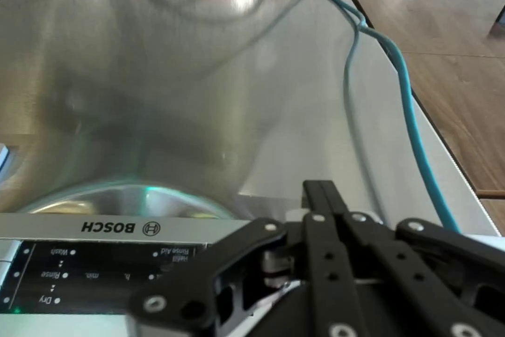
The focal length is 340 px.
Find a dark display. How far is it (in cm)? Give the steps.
Position in the image: (69, 277)
Edges: (98, 313), (99, 242)
Size in pixels = sqrt((99 - 98)^2 + (313 - 242)^2) = 71 px
Physical size: about 4.4 cm
Distance = focal length * physical size / size in pixels = 340 * 4.4 / 71 = 21.1 cm
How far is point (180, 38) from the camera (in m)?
0.494
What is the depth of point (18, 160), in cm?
29.3
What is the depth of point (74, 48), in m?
0.444
